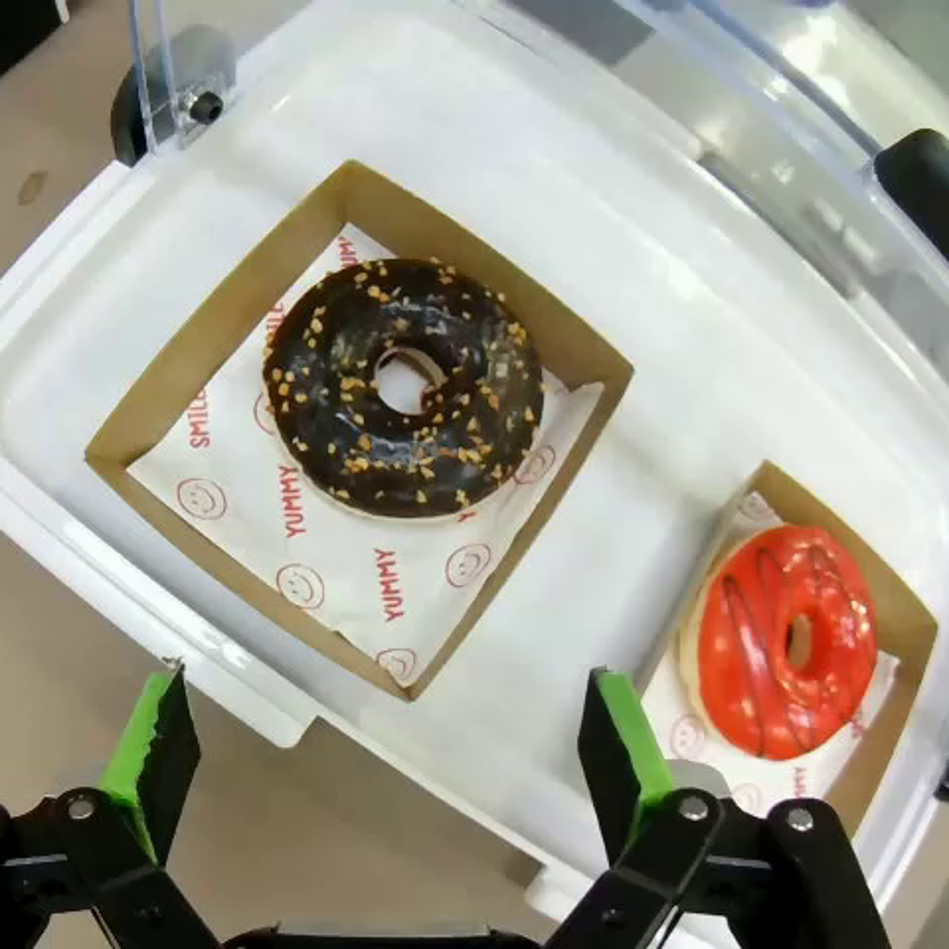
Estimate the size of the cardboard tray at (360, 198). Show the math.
Physical span ≈ 14.8 cm
Edge pixels: (236, 594), (494, 251)
Apparent span = sqrt((494 - 236)^2 + (594 - 251)^2) = 429 px
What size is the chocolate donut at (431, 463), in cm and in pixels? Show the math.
Physical span ≈ 8.9 cm
Edge pixels: (327, 276), (483, 498)
Apparent span = sqrt((483 - 327)^2 + (498 - 276)^2) = 271 px
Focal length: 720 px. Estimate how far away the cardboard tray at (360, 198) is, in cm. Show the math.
Depth = focal length * physical span / apparent span = 720 * 14.8 / 429 = 24.8 cm
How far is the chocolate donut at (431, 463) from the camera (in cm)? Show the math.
Depth = focal length * physical span / apparent span = 720 * 8.9 / 271 = 23.6 cm
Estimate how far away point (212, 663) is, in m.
0.215
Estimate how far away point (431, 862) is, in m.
0.237
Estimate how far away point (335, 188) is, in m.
0.241
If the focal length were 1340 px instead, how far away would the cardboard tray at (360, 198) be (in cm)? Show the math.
Depth = focal length * physical span / apparent span = 1340 * 14.8 / 429 = 46.2 cm
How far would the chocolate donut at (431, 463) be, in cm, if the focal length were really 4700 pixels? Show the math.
Depth = focal length * physical span / apparent span = 4700 * 8.9 / 271 = 154.4 cm
